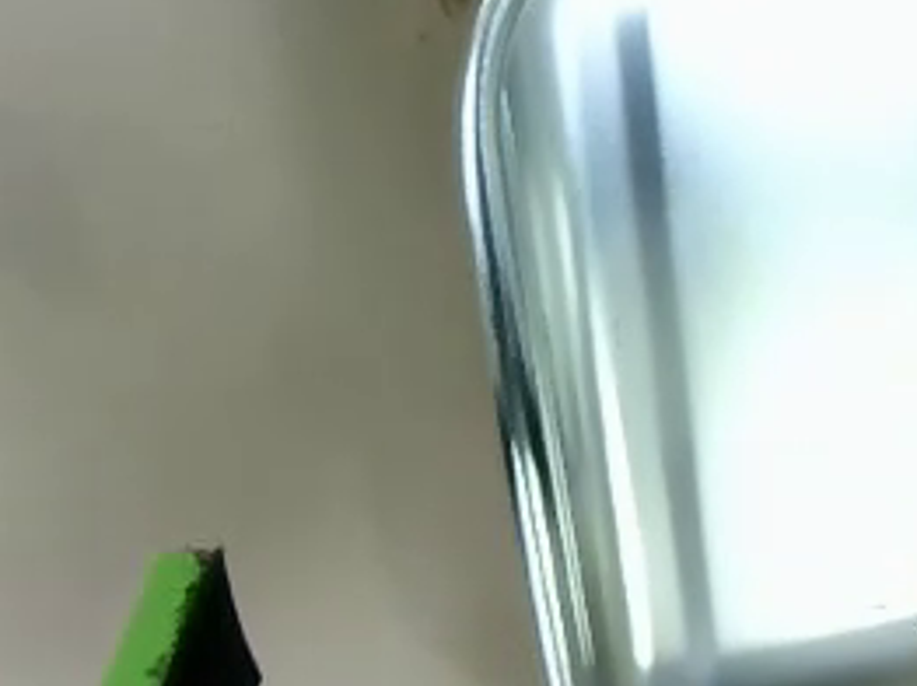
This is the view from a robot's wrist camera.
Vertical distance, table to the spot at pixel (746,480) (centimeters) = 0.0
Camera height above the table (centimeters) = 17.3
